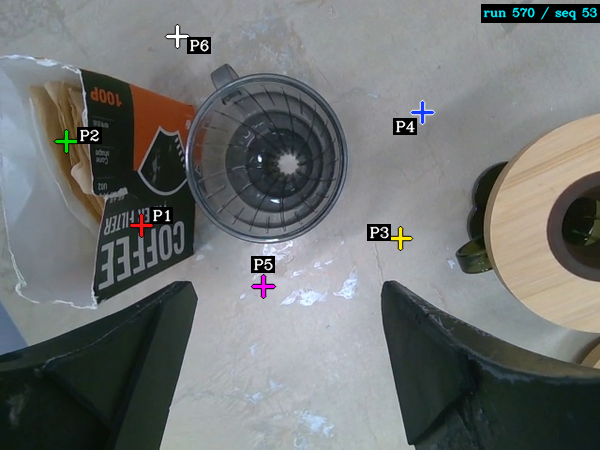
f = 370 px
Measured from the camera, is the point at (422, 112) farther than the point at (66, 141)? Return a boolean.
True
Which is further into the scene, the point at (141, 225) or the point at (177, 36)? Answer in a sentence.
Between the point at (141, 225) and the point at (177, 36), the more distant from the lens is the point at (177, 36).
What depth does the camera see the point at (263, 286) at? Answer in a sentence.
The camera sees the point at (263, 286) at a depth of 33.0 cm.
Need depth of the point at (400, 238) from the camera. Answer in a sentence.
From the viewpoint of this photo, the point at (400, 238) is 30.5 cm away.
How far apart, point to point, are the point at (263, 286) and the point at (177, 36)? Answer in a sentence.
In the real scene, the point at (263, 286) and the point at (177, 36) are separated by 23.0 cm, point to point.
